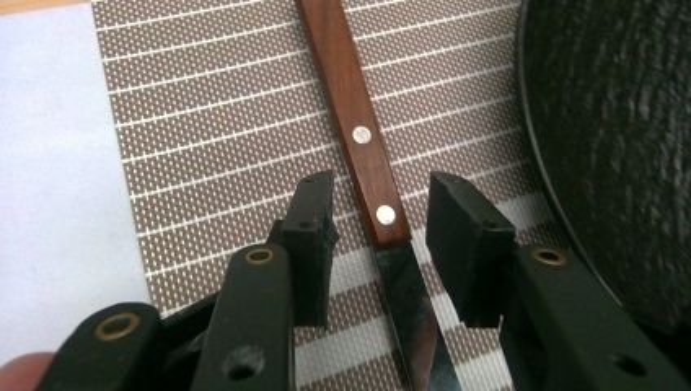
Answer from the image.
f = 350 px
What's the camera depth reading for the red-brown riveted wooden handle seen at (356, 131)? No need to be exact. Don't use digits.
Twelve centimetres.
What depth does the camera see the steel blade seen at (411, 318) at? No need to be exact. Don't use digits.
Eleven centimetres.
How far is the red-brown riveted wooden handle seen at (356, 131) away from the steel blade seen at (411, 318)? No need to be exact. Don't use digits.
Six centimetres.
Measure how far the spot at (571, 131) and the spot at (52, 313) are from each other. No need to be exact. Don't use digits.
Seventeen centimetres.
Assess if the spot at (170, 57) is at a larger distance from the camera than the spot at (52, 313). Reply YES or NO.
YES.
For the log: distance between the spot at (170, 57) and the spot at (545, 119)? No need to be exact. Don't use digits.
Thirteen centimetres.
